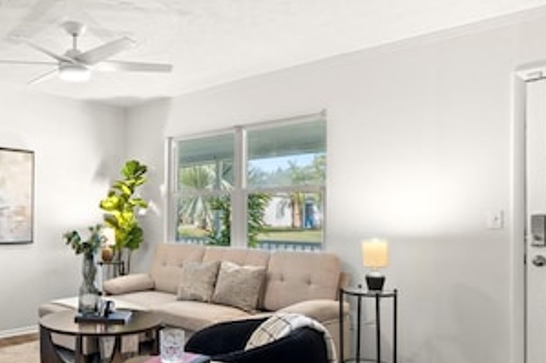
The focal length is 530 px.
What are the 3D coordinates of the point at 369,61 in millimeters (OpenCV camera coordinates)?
(727, -958, 4656)

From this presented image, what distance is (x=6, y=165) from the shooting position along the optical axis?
16.7 ft

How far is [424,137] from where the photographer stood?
437 cm

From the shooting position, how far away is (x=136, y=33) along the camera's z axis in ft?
12.8

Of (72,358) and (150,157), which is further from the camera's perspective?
(150,157)

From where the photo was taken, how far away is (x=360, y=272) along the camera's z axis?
4.60 m

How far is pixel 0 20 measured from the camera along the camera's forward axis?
347 cm

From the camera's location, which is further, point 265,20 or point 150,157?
point 150,157

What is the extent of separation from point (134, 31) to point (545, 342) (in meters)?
3.49

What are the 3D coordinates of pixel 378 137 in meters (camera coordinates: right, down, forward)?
(0.80, -0.33, 4.58)

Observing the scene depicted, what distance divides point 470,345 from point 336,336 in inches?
35.0

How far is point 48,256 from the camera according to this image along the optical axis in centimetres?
551

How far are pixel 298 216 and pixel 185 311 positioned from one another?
1.44 meters

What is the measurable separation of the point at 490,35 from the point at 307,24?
1233mm

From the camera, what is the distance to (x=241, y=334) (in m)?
2.65

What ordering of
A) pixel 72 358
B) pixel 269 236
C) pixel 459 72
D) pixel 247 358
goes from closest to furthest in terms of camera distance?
pixel 247 358
pixel 72 358
pixel 459 72
pixel 269 236

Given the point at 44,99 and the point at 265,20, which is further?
the point at 44,99

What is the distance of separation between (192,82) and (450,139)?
2538 millimetres

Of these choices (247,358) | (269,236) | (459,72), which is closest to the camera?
(247,358)

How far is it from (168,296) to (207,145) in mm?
1736

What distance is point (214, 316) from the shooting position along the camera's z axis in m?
4.15

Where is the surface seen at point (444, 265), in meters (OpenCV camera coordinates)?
(1.20, 0.63, 4.20)

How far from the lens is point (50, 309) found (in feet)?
13.5
